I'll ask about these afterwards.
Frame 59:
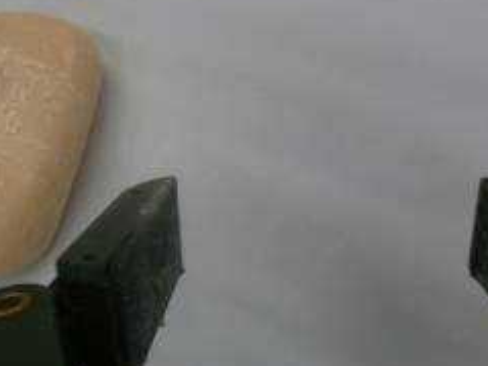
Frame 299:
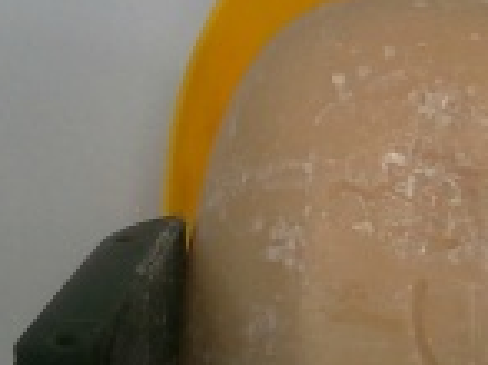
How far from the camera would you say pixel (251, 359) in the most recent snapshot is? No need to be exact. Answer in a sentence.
The depth is 8 centimeters.
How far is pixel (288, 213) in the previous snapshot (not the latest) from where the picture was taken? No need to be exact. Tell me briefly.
Depth: 14 centimeters.
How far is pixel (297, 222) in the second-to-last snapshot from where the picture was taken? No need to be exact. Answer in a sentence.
Its depth is about 14 centimeters.
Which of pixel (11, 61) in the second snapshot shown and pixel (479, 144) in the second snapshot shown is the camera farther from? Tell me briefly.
Pixel (11, 61) in the second snapshot shown, I'd say.
